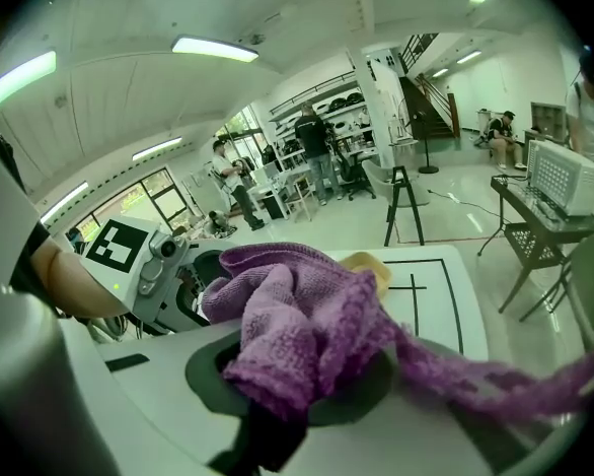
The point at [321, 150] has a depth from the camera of 2404 mm.
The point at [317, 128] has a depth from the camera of 2232 mm.
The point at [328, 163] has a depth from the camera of 2546 mm.
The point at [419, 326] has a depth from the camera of 218 mm.
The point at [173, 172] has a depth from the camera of 3961 mm.
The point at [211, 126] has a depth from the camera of 3570 mm.
